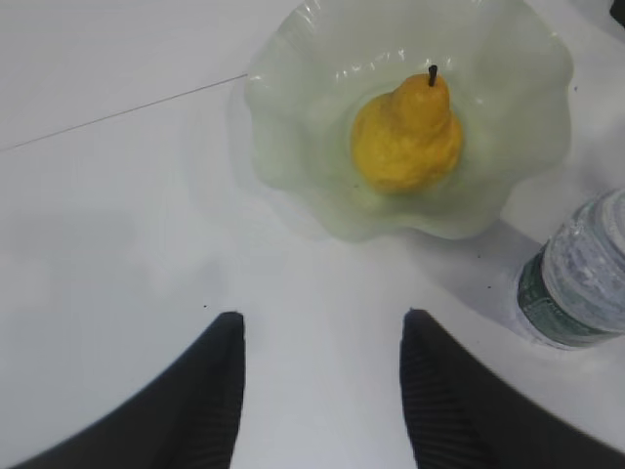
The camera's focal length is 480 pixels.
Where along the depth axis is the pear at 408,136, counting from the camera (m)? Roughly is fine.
~0.30 meters.
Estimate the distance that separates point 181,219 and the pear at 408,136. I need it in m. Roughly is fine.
~0.19 meters.
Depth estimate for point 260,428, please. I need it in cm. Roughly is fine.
~31 centimeters.
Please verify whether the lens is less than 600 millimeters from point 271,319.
Yes.
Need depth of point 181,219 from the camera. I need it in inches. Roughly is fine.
~15 inches.
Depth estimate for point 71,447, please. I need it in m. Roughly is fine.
~0.07 meters.
